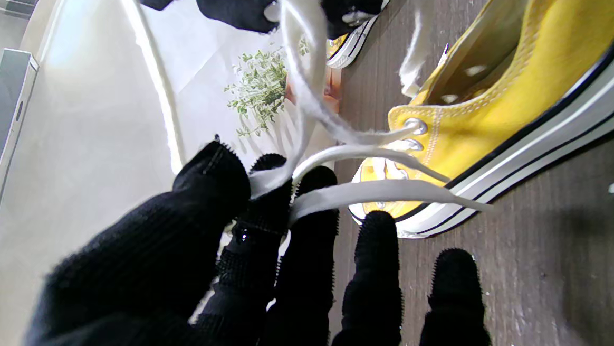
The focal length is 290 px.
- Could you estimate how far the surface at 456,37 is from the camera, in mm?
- It's about 217 mm away.
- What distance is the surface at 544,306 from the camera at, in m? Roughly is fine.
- Looks like 0.13 m.
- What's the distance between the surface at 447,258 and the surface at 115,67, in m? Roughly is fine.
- I'd say 0.59 m.
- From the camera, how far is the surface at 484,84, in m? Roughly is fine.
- Close to 0.14 m.
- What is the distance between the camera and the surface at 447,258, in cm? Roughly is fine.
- Looks like 12 cm.
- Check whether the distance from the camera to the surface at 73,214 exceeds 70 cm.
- nope
